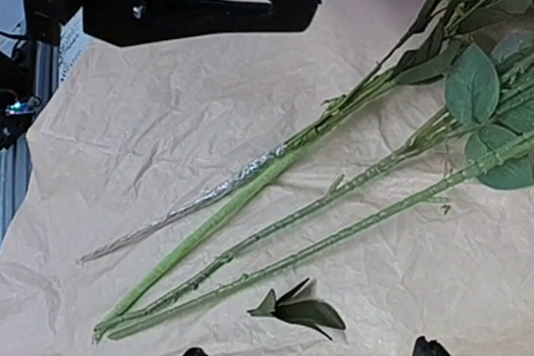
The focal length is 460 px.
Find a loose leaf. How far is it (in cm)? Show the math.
Location: (302, 310)
Edges: (295, 325), (309, 278)
Span in the image = √((309 − 295)² + (325 − 278)²) = 49 px
Real span ≈ 2.7 cm
Distance = focal length × real span ÷ span in the image = 460 × 2.7 ÷ 49 = 25.3 cm
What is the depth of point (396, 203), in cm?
23.5
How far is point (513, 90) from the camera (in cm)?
23.6
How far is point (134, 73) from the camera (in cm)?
37.5
